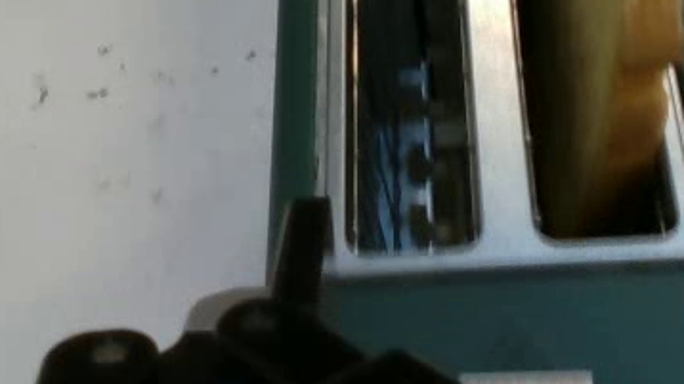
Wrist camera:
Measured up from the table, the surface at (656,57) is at 19.6 cm.
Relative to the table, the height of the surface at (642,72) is 19.0 cm.
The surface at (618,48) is 19.7 cm above the table.
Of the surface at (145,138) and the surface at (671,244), the surface at (145,138) is lower.
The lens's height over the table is 43.1 cm.
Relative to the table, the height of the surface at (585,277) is 16.4 cm.
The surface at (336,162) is 16.0 cm above the table.
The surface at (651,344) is 16.3 cm above the table.
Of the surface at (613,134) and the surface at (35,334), the surface at (35,334) is lower.
